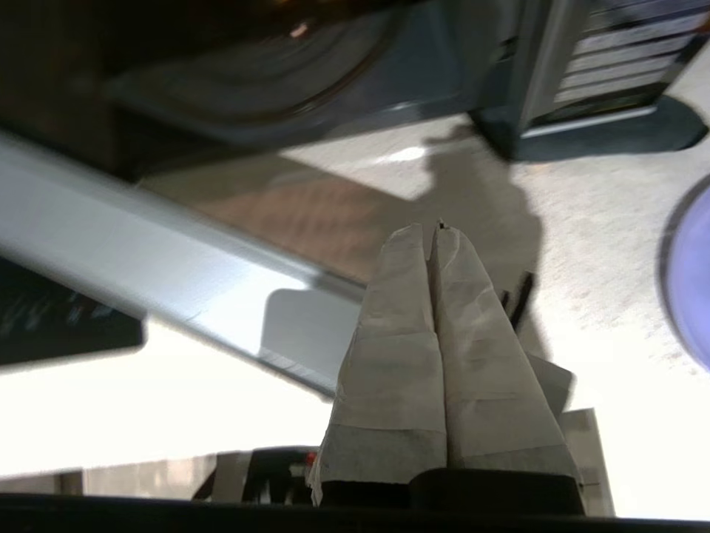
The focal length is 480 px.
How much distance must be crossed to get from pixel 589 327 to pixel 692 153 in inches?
6.21

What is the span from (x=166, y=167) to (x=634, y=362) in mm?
438

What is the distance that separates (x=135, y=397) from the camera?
447 millimetres

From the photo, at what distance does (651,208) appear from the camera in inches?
14.19

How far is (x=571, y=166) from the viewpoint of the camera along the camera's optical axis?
37.9cm

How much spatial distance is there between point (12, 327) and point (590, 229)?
0.55 meters

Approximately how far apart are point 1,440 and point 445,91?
52.7 cm

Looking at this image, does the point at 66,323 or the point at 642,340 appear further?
the point at 66,323

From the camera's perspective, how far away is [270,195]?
17.37 inches

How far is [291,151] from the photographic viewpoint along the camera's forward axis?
44.2 centimetres

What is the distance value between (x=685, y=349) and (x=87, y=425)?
1.707ft

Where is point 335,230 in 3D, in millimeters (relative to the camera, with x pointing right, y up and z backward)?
(-17, 31, -421)

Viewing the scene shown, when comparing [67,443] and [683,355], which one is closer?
[683,355]

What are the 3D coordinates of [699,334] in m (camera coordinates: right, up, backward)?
(0.257, -0.051, -0.341)

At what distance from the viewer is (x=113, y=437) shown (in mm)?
449

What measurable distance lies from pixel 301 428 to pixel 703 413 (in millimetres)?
317

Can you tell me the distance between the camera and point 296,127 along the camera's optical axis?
0.41 metres

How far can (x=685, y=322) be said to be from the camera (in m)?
0.34

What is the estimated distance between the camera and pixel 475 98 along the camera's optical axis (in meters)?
0.37

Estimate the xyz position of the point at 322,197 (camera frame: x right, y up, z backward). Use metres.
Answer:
(-0.028, 0.061, -0.429)
